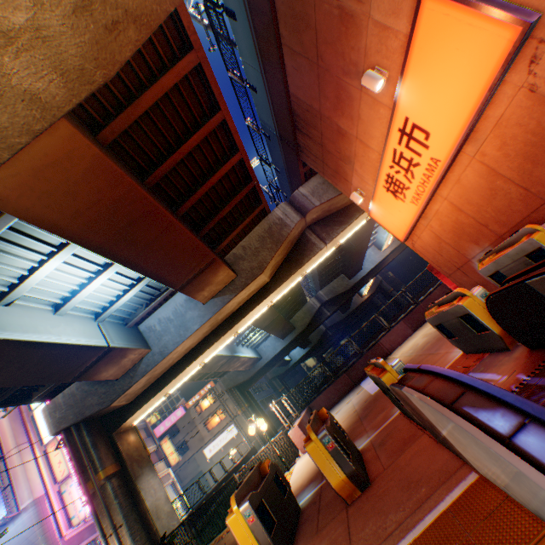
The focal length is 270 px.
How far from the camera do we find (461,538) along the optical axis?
90.9 inches

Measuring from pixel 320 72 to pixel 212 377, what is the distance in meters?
30.7

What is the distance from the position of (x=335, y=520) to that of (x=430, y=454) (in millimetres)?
1877

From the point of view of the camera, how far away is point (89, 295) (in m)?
10.4

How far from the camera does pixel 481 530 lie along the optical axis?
2.24 m

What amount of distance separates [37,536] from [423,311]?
3138cm

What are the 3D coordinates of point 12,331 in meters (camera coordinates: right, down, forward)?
(-7.26, 1.65, 7.60)

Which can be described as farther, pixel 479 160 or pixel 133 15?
pixel 479 160

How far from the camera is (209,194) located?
1062 cm

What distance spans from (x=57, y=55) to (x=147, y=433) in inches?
1651

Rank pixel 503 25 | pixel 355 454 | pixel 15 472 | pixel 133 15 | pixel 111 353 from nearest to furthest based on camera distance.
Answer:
pixel 503 25, pixel 133 15, pixel 355 454, pixel 111 353, pixel 15 472

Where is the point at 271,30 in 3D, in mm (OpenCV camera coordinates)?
(-36, -6873, 7730)

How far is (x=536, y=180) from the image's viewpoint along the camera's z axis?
4.79m

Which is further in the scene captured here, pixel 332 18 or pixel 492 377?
pixel 332 18

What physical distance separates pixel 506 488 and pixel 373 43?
280 inches

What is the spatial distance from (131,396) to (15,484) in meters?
18.7

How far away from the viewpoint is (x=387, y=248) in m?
34.5

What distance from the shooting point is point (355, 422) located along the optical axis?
8453mm

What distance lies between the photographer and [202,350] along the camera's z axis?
46.0ft

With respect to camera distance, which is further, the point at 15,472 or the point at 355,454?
the point at 15,472

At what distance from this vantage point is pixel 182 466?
42812 mm

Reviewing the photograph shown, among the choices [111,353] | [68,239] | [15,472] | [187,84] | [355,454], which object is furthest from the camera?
[15,472]

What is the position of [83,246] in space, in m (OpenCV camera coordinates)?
(-4.76, -0.65, 6.84)
